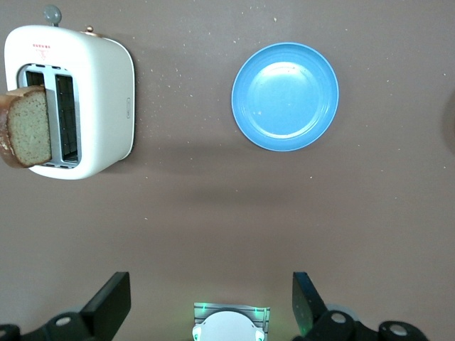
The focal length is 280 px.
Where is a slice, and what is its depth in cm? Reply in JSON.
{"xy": [24, 120], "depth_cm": 36.2}
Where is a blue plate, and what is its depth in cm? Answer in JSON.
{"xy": [285, 90], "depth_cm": 52.5}
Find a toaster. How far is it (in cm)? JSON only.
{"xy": [84, 69], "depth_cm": 38.1}
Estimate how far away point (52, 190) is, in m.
0.619
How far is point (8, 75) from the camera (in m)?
0.386
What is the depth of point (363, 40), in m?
0.499
